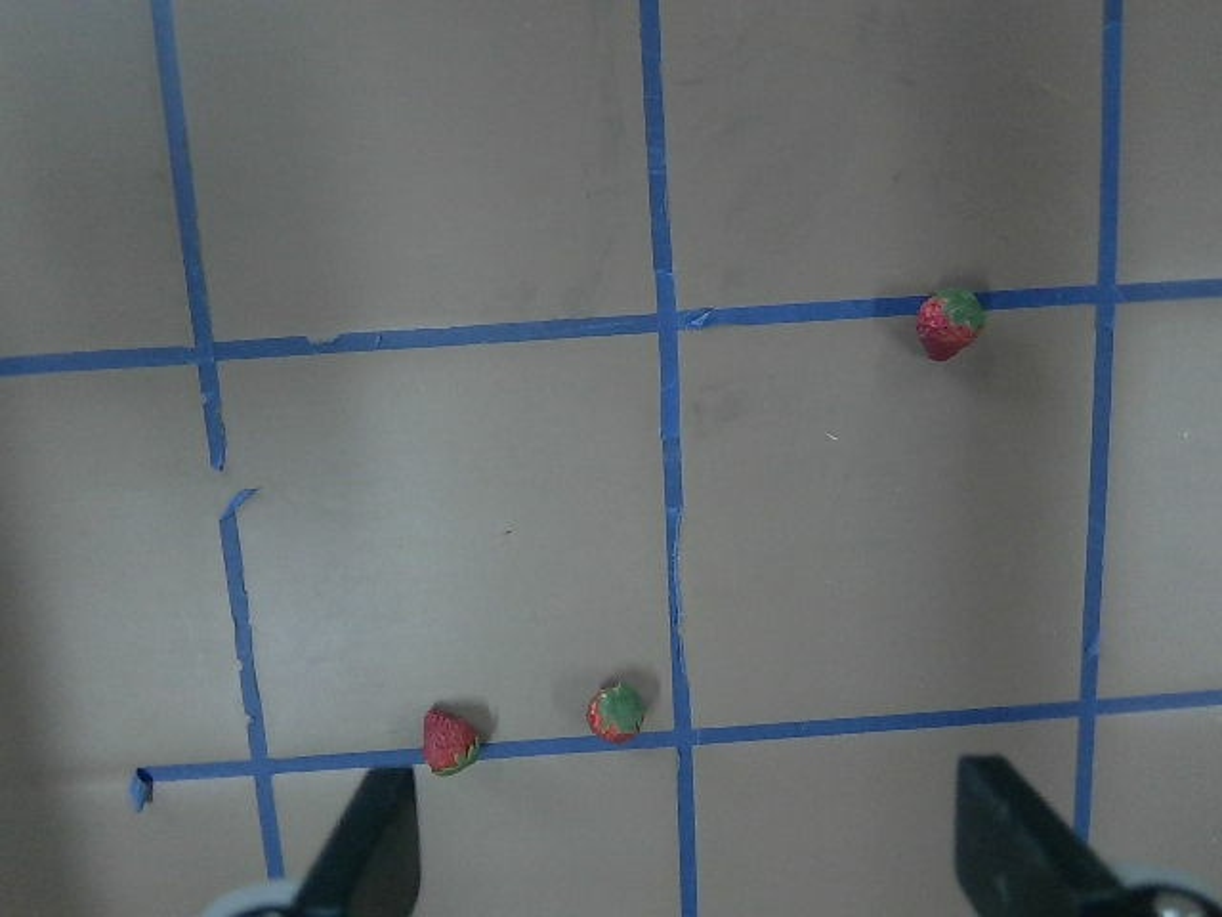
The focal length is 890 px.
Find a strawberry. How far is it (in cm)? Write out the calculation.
Position in the image: (951, 314)
Opposite edges: (930, 297), (965, 345)
Size in the image = √((965 - 930)² + (345 - 297)²) = 59 px
Actual size ≈ 3.0 cm
Depth = focal length · actual size / size in the image = 890 · 3.0 / 59 = 45.3 cm
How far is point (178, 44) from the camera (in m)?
0.436
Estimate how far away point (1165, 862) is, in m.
0.545
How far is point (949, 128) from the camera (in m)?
0.456
